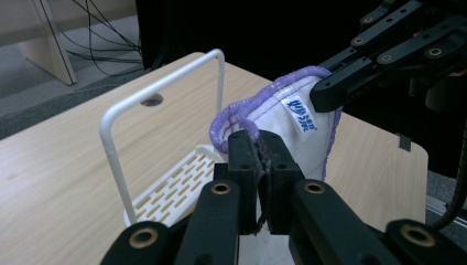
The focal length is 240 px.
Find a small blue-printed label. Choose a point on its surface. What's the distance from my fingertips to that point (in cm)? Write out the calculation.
Where the fingertips would meet: pixel (253, 148), depth ≈ 11.4 cm
Small blue-printed label: pixel (294, 104), depth ≈ 14.3 cm
Ahead = object depth - fingertip depth = 14.3 - 11.4 = 2.9 cm
Right of the fingertips ≈ 2.7 cm
Down from the fingertips ≈ -2.4 cm
Total distance = √(ahead² + right² + down²) = √(2.9² + 2.7² + (-2.4)²) = 4.6 cm
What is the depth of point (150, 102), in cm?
48.8
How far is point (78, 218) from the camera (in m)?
0.299
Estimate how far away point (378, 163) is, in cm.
42.9
